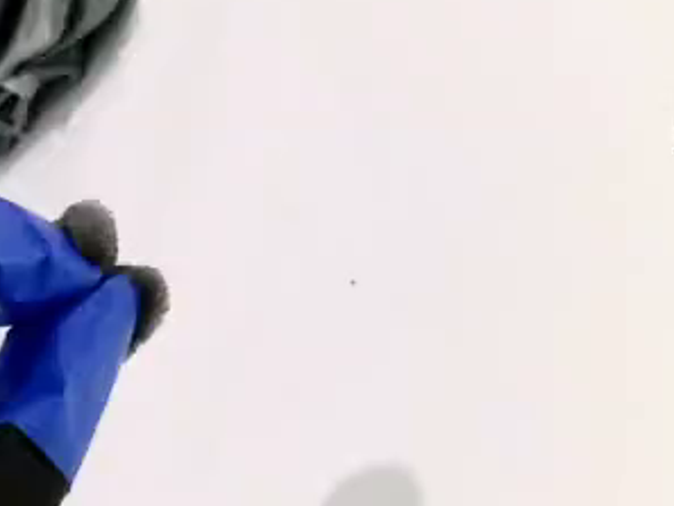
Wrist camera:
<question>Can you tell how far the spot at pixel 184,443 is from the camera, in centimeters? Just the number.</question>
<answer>21.2</answer>
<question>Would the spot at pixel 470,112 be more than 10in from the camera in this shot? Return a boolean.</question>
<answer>false</answer>
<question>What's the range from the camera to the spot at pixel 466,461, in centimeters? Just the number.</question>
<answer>15.8</answer>
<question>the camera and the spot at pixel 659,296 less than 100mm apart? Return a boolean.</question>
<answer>false</answer>
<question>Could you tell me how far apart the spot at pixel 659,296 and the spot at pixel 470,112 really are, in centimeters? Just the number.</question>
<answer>5.6</answer>
